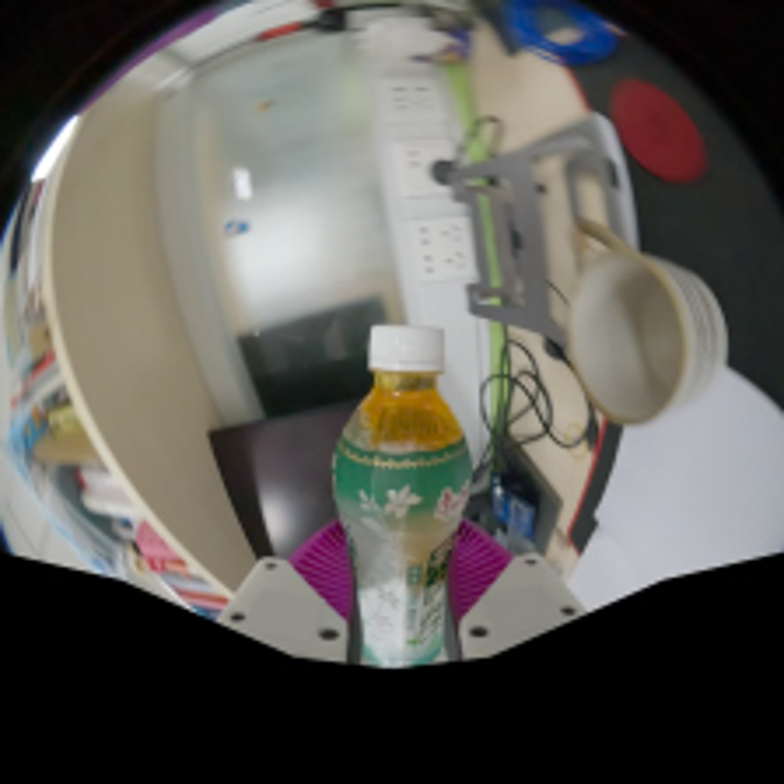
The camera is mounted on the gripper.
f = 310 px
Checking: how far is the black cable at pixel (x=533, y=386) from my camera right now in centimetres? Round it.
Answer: 39
